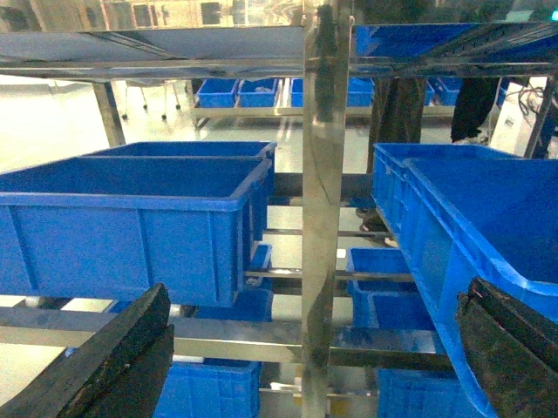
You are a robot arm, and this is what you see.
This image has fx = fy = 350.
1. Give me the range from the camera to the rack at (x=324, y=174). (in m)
It's about 0.340 m away.
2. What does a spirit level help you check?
Whether a surface is level
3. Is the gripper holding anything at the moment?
No, the gripper isn't holding anything.
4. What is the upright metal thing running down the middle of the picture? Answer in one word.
Post
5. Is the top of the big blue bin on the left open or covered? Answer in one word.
Open
